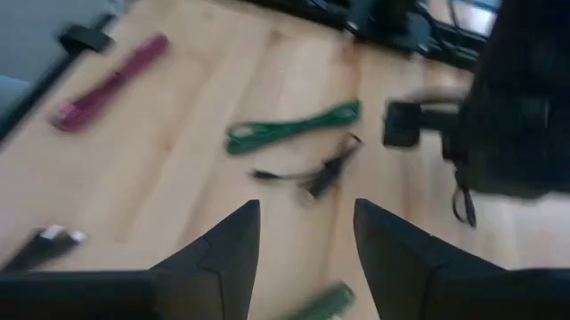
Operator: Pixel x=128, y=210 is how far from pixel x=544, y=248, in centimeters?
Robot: 43.8 cm
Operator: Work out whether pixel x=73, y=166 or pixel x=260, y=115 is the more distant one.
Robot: pixel x=260, y=115
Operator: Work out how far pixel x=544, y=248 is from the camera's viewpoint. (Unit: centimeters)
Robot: 31.6 cm
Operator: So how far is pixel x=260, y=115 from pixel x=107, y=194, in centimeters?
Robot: 17.8 cm
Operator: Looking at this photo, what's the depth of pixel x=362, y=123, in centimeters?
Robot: 35.9 cm
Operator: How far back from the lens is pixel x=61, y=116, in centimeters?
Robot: 29.3 cm
